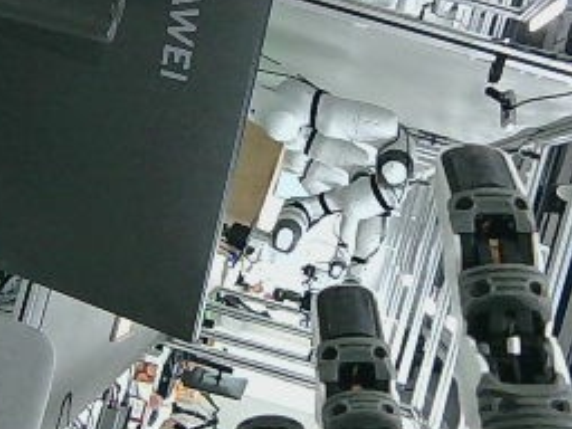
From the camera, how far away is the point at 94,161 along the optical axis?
72.6 centimetres

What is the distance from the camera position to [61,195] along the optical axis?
751 mm

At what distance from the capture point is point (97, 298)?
0.796 metres

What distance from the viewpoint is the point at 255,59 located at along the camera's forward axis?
665 millimetres

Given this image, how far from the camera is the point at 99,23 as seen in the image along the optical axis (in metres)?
0.598

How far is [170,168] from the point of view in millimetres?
713

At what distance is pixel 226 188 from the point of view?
0.714 metres

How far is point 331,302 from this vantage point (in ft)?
0.893
